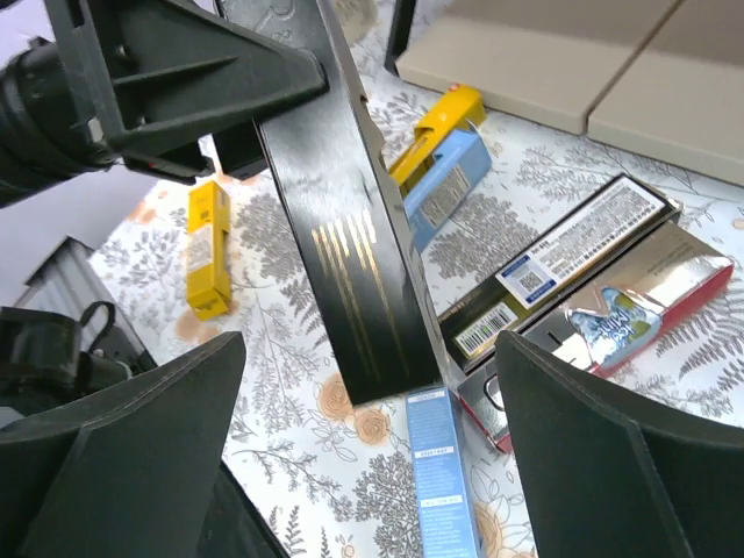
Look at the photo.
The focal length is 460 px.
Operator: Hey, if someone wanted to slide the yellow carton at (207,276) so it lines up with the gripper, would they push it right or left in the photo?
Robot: Right
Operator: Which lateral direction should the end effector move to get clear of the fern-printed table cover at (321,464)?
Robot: Right
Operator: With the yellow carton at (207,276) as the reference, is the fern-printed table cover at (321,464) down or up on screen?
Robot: Down
